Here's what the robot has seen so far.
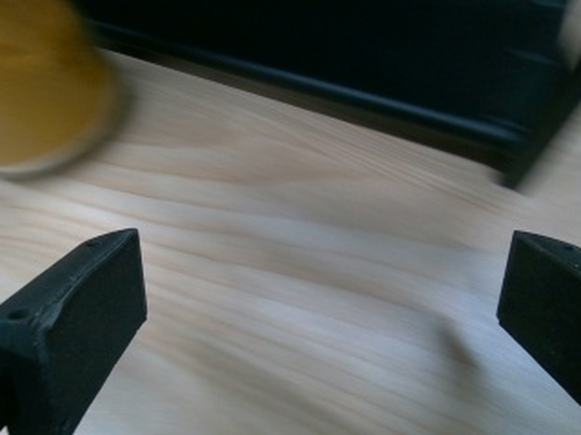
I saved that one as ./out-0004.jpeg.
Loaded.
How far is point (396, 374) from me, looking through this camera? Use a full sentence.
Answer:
The camera sees point (396, 374) at a depth of 9.4 cm.
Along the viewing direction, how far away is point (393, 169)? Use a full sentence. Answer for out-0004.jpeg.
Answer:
From the lens, point (393, 169) is about 12.5 cm away.
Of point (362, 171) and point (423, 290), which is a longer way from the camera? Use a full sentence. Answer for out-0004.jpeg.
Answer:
Seen from the camera, of point (362, 171) and point (423, 290) the further one is point (362, 171).
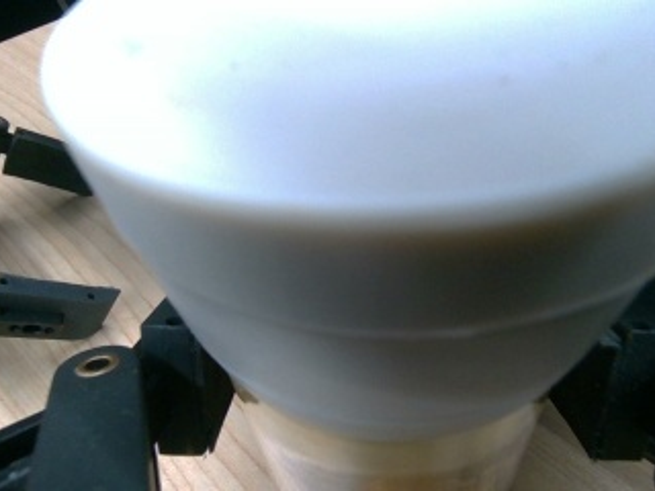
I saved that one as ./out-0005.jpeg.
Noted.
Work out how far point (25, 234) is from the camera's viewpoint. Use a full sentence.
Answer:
The camera is separated from point (25, 234) by 18.2 cm.
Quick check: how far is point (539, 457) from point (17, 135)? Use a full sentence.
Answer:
The actual distance between point (539, 457) and point (17, 135) is close to 20.8 cm.
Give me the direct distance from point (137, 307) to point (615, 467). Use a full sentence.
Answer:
As the crow flies, point (137, 307) to point (615, 467) is 14.2 cm.
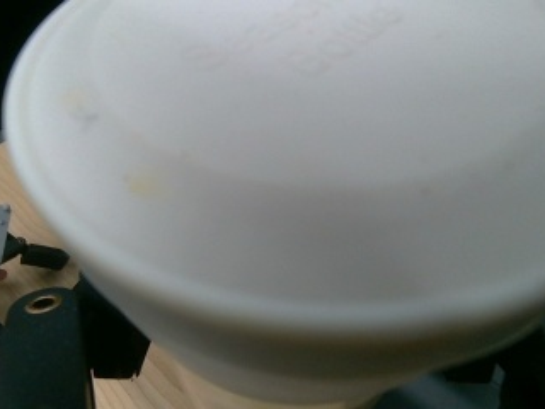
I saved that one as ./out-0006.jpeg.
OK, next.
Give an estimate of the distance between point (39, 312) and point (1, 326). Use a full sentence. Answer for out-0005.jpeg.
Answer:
Measured point to point, point (39, 312) and point (1, 326) are 0.9 cm apart.
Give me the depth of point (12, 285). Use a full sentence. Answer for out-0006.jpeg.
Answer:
From where the picture was taken, point (12, 285) is about 33.0 cm away.
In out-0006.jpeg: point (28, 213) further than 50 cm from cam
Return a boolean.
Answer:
false
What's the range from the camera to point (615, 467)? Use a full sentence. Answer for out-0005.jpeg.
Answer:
Judging by eye, point (615, 467) is 9.5 cm from the camera.
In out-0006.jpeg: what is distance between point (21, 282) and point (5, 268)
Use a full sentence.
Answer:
The distance of point (21, 282) from point (5, 268) is about 2.6 cm.
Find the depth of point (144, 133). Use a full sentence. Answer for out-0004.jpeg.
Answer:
From where the picture was taken, point (144, 133) is about 13.9 cm away.
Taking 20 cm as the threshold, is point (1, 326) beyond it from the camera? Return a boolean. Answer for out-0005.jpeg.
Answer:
false
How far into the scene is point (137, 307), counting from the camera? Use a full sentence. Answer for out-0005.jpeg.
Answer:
The distance from the camera to point (137, 307) comes out to 15.2 cm.
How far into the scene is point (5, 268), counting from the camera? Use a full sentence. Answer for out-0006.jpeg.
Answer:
Point (5, 268) sits 34.0 cm from the camera.
